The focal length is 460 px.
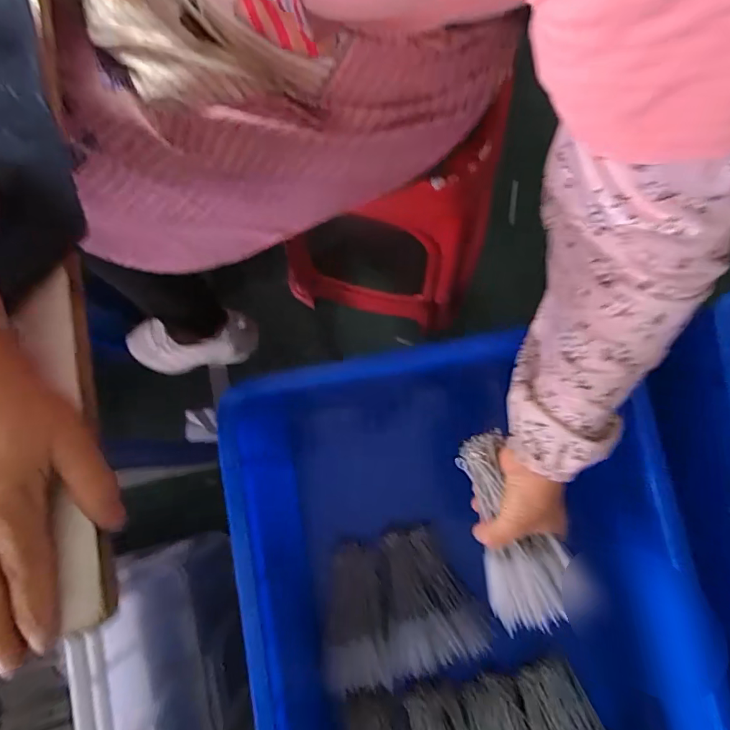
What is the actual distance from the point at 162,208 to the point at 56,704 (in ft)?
1.90

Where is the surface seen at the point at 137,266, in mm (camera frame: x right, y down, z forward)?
(-276, -119, 559)

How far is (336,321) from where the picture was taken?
958 mm

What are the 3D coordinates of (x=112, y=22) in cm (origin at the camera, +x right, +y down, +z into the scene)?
(-20.2, -27.4, 37.0)

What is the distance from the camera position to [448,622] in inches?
22.74

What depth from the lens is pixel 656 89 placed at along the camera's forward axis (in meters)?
0.18

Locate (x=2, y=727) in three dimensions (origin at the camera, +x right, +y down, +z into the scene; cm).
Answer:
(-41.2, 41.3, 52.6)

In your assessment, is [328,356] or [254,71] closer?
[254,71]

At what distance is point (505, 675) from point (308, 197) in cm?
62.0

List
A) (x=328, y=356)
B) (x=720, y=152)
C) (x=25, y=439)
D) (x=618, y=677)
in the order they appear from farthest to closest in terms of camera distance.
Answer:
(x=328, y=356) > (x=618, y=677) > (x=25, y=439) > (x=720, y=152)

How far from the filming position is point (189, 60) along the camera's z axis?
0.35m

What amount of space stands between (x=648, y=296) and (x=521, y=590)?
0.895ft

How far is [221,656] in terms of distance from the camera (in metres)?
0.70

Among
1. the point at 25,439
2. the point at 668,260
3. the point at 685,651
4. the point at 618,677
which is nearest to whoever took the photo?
the point at 25,439

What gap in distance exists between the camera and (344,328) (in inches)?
37.55

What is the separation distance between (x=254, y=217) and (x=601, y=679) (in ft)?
2.23

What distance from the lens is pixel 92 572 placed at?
0.825 ft

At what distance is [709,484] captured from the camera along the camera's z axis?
480 mm

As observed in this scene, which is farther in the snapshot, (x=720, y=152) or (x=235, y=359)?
(x=235, y=359)

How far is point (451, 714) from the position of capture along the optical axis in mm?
575

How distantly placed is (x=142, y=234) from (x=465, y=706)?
672 mm

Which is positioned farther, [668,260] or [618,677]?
[618,677]

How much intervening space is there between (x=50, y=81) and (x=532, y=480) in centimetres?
47.8
